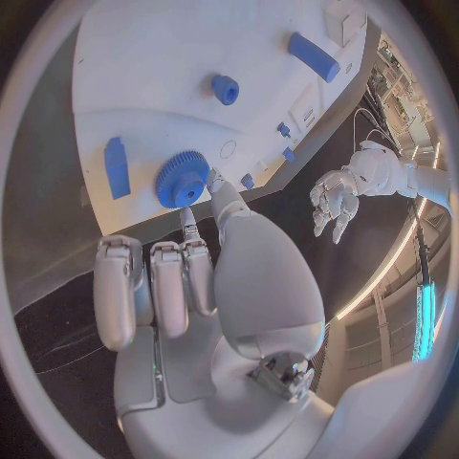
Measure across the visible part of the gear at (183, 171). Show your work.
Actual span ≈ 5.3 cm
Endpoints: (171, 208), (190, 151)
Span in the image = √((190 - 171)² + (208 - 151)²) = 60 px
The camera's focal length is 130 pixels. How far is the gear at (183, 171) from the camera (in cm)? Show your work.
Distance from the camera = focal length · actual span / span in the image = 130 · 5.3 / 60 = 11.5 cm
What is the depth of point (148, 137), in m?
0.074
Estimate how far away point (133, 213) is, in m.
0.120
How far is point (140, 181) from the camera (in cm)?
9.7
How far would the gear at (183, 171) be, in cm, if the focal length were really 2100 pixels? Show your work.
Distance from the camera = focal length · actual span / span in the image = 2100 · 5.3 / 60 = 185.5 cm
